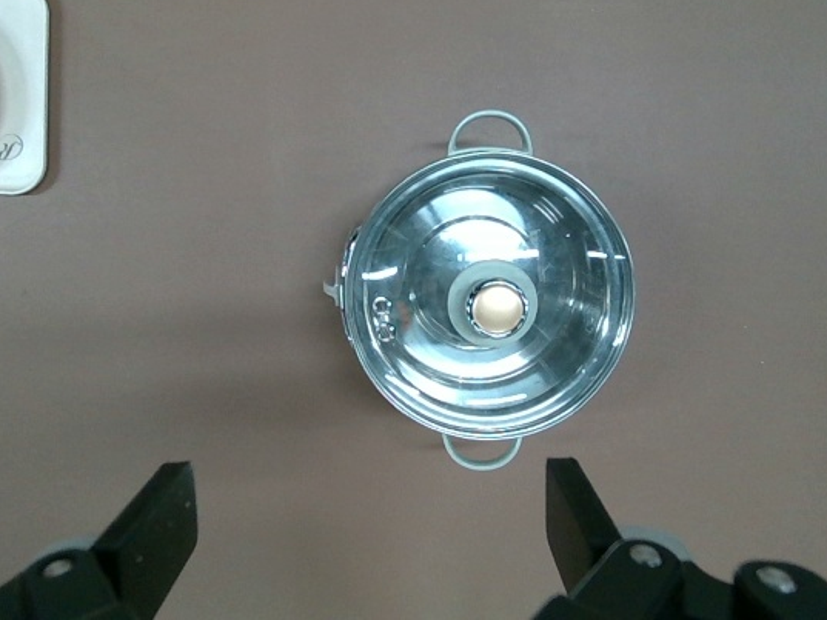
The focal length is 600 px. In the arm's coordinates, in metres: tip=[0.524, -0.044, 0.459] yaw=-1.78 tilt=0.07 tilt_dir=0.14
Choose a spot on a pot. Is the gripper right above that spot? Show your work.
Pot: pixel (484, 293)
Going straight down, the gripper lands at: (405, 294)
Gap right in the image ≈ 0.062 m
Gap up in the image ≈ 0.014 m
Image right, in the arm's axes = (cos(yaw), sin(yaw)) = (cos(-1.78), sin(-1.78)) = (-0.208, -0.978)
Image up, in the arm's axes = (-sin(yaw), cos(yaw)) = (0.978, -0.208)
Move = gap right * image right + gap up * image up = 0.062 * (-0.208, -0.978) + 0.014 * (0.978, -0.208) = (0.001, -0.064) m
New position = tip + move = (0.524, -0.044) + (0.001, -0.064) = (0.525, -0.108) m
Length of the move = sqrt(0.001^2 + (-0.064)^2) = 0.064 m
Lined up (within 0.02 m)? 0.064 >= 0.02, so no
